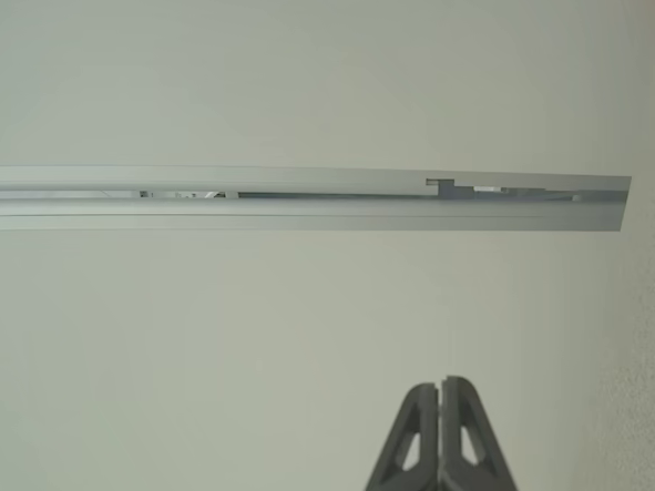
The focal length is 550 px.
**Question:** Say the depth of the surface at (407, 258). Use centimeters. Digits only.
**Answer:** 71.5

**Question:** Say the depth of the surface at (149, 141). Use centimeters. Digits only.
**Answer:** 72.9

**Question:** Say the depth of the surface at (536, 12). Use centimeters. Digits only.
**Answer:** 60.3

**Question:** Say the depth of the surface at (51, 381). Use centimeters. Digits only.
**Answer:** 85.8

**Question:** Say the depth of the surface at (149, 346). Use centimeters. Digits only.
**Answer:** 81.2

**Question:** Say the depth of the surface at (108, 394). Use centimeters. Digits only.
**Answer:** 84.9

